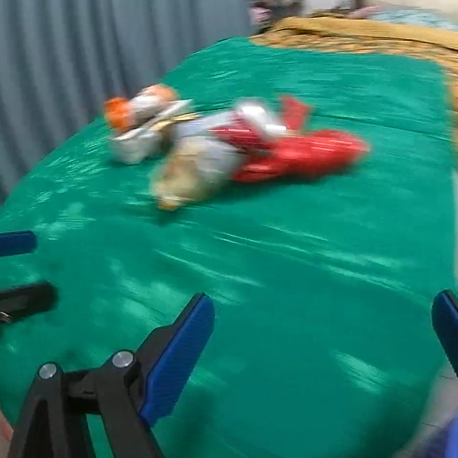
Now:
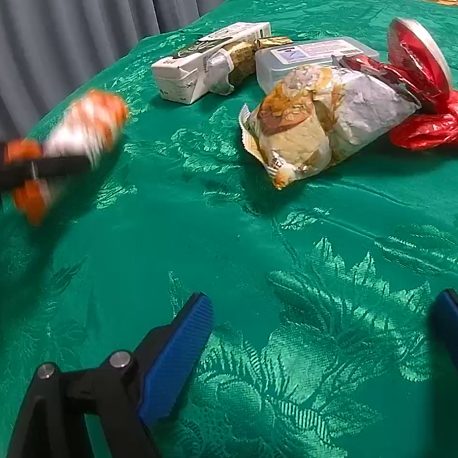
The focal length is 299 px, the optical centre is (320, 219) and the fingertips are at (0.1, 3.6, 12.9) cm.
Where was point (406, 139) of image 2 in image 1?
[244, 176]
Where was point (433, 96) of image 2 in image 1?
[262, 148]
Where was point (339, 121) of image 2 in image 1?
[200, 171]
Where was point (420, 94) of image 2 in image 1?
[249, 149]
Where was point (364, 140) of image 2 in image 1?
[220, 180]
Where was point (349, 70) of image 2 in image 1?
[208, 139]
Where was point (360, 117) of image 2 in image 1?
[214, 167]
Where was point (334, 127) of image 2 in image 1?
[199, 174]
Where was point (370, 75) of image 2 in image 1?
[219, 141]
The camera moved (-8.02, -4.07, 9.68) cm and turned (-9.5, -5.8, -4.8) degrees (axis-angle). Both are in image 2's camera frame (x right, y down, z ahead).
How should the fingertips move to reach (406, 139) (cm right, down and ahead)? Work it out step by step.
In image 1: (244, 176)
Lens distortion: small
With the camera's turn undone = (244, 176) rotated by (9.5, 5.8, 4.8) degrees = (279, 120)
Shift in x = 279 − 406 = -127 px
Pixels from centre = 279 − 320 = -41 px
Depth = (focal length × move right − pixels from centre × move ahead) / shift = (299 × (-8.02) − (-41) × 9.68) / (-127) = (-2397.98 − (-396.88)) / (-127) = -2001.1 / (-127) = 15.8 cm
Right of the camera ≈ 4.8 cm
Down from the camera ≈ -4.5 cm
From the fingertips = (right, down, depth) − fingertips = (4.8, -4.5, 15.8) − (0.1, 3.6, 12.9) = (4.7, -8.1, 2.9) cm
If I closed now, would that point be between the fingertips? no
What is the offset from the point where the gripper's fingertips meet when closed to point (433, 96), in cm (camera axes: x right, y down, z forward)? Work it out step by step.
In image 1: (262, 148)
Lens distortion: too large to triangulate
Depth by eye ≈ 14.0 cm
Right of the camera ≈ 5.9 cm
Down from the camera ≈ -6.5 cm
From the fingertips = (right, down, depth) − fingertips = (5.9, -6.5, 14.0) − (0.1, 3.6, 12.9) = (5.8, -10.1, 1.1) cm
If I closed now, would that point be between the fingertips? no
